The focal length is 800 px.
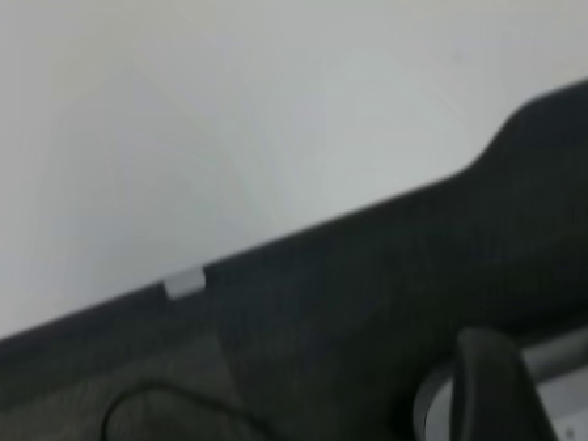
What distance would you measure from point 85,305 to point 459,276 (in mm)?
867

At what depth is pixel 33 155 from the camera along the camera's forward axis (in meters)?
0.46

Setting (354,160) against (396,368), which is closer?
(354,160)

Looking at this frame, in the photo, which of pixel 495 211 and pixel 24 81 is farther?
pixel 495 211

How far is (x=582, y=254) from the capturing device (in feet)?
4.10

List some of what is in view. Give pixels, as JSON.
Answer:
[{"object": "black cable", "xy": [202, 401]}]

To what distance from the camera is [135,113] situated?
45.8 cm

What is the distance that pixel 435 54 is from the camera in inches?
18.09

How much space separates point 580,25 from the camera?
1.509ft

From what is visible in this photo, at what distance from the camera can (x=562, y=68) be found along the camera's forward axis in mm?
459

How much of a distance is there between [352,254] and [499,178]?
0.851 feet

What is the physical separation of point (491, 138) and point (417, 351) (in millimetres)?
812

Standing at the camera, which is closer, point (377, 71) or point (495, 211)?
point (377, 71)

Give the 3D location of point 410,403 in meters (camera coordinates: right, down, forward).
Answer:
(0.177, 0.278, 1.223)

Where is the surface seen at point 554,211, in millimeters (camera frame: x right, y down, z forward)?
(407, -14, 1248)

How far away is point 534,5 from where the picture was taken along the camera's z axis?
0.46 meters

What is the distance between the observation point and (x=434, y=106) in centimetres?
45.8

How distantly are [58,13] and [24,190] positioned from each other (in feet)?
0.34
